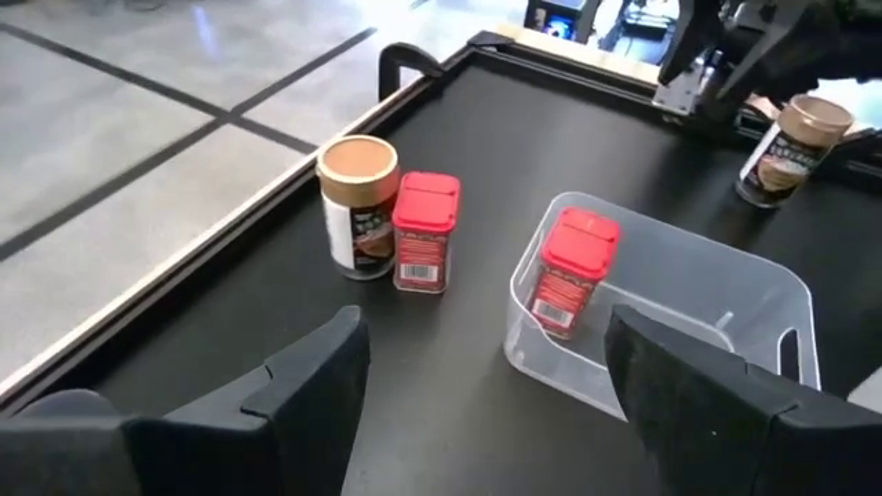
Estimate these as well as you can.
<question>how long is the brown-topped jar at (356, 164) actually, not in the image
Say it as you would aloud.</question>
<answer>thirteen centimetres</answer>
<question>Check whether the width of the brown-topped jar at (356, 164) is under 3.2 centimetres.</question>
<answer>nope</answer>
